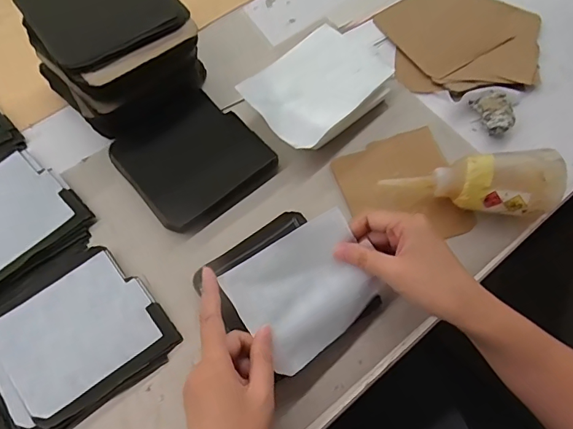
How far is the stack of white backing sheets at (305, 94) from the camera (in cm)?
50.1
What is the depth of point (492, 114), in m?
0.489
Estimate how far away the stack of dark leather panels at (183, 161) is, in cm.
47.6
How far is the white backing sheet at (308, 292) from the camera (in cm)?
38.2
